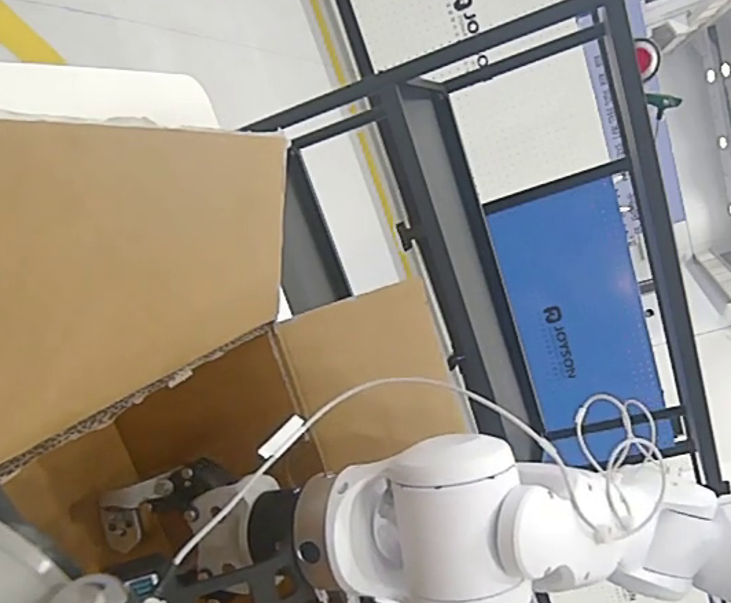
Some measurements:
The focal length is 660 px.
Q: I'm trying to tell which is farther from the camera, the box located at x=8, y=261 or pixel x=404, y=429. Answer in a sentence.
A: I think pixel x=404, y=429.
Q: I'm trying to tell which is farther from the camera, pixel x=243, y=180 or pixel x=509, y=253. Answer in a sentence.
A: I think pixel x=509, y=253.
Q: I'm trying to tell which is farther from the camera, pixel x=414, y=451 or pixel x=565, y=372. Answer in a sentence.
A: I think pixel x=565, y=372.
